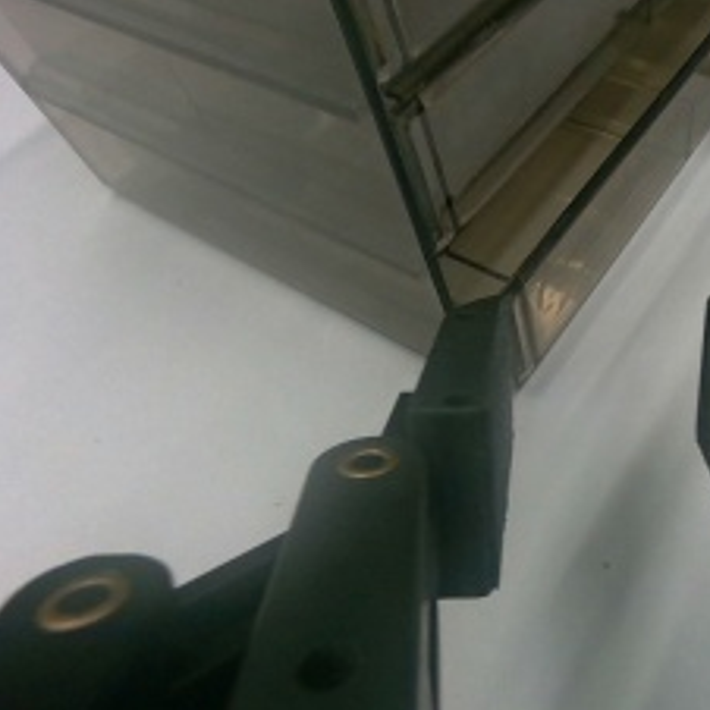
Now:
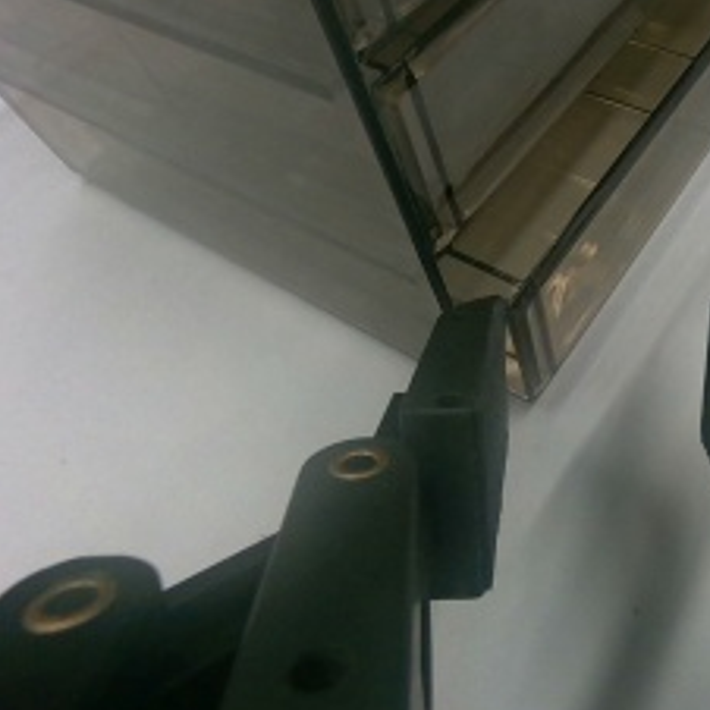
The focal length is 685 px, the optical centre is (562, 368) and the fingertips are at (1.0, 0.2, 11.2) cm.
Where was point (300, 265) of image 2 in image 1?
[314, 268]
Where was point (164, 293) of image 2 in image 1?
[187, 294]
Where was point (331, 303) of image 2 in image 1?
[341, 304]
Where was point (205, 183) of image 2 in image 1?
[232, 194]
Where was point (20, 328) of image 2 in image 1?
[54, 324]
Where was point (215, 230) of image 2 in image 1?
[235, 237]
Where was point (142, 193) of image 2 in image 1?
[170, 203]
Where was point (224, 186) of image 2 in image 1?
[250, 196]
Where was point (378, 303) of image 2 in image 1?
[385, 302]
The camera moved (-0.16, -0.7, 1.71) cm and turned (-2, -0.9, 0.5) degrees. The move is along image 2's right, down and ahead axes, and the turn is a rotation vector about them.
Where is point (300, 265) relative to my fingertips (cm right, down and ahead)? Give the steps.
Match in image 1: (314, 268)
Lens distortion: small
With the camera's turn undone = (314, 268) rotated by (2, 0.9, -0.5) degrees = (324, 246)
Shift in x = 324 - 300 = 24 px
Pixels from centre = 324 - 562 = -238 px
Depth = (focal length * move right - pixels from centre * move ahead) / shift = (685 * (-0.16) - (-238) * 1.71) / 24 = (-109.6 - (-406.98)) / 24 = 297.38 / 24 = 12.4 cm
Right of the camera = (x - centre x) * depth / focal length = (300 - 562) * 12.4 / 685 = -4.7 cm
Down from the camera = (y - centre y) * depth / focal length = (265 - 368) * 12.4 / 685 = -1.9 cm
From the fingertips = (right, down, depth) - fingertips = (-4.7, -1.9, 12.4) - (1.0, 0.2, 11.2) = (-5.7, -2.1, 1.2) cm
Is that point where the fingertips would close? no
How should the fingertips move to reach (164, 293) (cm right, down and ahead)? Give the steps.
Match in image 1: (187, 294)
Lens distortion: small
With the camera's turn undone = (187, 294) rotated by (2, 0.9, -0.5) degrees = (199, 274)
Shift in x = 199 - 164 = 35 px
Pixels from centre = 199 - 562 = -363 px
Depth = (focal length * move right - pixels from centre * move ahead) / shift = (685 * (-0.16) - (-363) * 1.71) / 35 = (-109.6 - (-620.73)) / 35 = 511.13 / 35 = 14.6 cm
Right of the camera = (x - centre x) * depth / focal length = (164 - 562) * 14.6 / 685 = -8.5 cm
Down from the camera = (y - centre y) * depth / focal length = (293 - 368) * 14.6 / 685 = -1.6 cm
From the fingertips = (right, down, depth) - fingertips = (-8.5, -1.6, 14.6) - (1.0, 0.2, 11.2) = (-9.5, -1.8, 3.4) cm
Is that point where the fingertips would close? no
